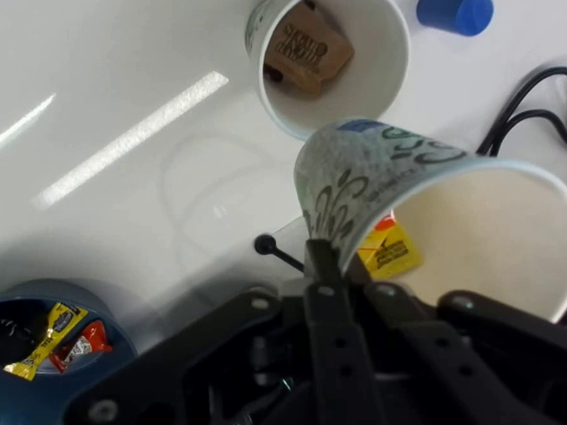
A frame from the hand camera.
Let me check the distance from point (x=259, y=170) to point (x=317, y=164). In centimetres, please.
roughly 22.8 centimetres
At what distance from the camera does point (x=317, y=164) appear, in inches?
Estimated at 8.1 inches.
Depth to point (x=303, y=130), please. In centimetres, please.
29.0 centimetres or so.
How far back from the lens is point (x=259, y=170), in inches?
Point (x=259, y=170) sits about 16.9 inches away.
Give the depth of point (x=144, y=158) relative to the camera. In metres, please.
It's roughly 0.399 metres from the lens.
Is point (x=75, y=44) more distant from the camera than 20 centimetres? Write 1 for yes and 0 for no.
1
